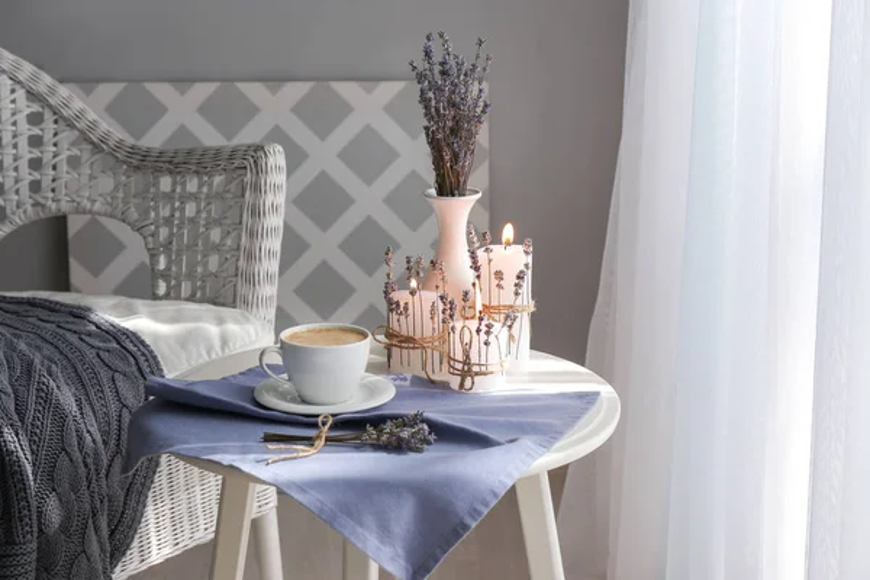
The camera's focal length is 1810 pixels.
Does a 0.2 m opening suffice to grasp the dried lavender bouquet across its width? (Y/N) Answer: Y
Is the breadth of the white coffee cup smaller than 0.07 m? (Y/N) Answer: N
